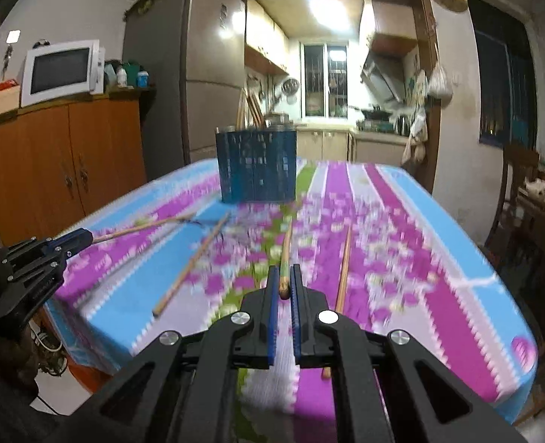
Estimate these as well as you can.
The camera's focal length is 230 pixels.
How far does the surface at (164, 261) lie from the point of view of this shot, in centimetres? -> about 27.3 centimetres
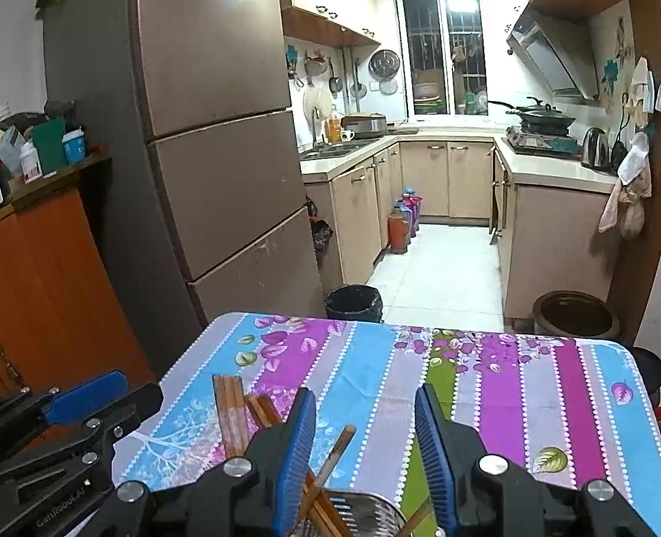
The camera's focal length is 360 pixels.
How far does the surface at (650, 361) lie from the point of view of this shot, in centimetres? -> about 97.6 centimetres
